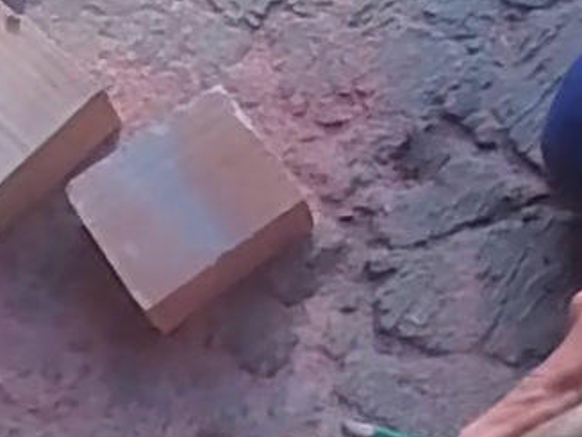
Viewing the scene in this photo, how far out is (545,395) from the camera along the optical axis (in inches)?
15.94

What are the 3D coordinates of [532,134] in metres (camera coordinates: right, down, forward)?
(0.160, -0.056, 0.716)

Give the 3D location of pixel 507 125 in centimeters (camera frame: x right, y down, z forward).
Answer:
(14.5, -6.2, 72.1)

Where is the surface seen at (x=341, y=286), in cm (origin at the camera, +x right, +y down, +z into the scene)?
(3.3, 4.4, 71.1)

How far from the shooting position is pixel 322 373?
2.277ft

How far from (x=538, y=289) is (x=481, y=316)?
40 millimetres

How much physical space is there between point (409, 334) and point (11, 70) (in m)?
0.299

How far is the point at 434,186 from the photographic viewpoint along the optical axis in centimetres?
71.6

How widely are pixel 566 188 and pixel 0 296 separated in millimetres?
369

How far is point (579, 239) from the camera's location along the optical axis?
27.29 inches

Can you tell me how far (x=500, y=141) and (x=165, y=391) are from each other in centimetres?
27.1

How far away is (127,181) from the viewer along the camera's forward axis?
680mm

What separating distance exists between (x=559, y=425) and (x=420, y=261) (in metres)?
0.314

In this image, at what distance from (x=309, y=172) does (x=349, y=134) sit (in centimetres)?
3.7

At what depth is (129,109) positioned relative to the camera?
0.748m

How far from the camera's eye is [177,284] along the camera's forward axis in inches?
25.67

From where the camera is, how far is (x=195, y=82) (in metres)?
0.755

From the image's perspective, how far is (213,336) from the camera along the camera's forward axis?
711 millimetres
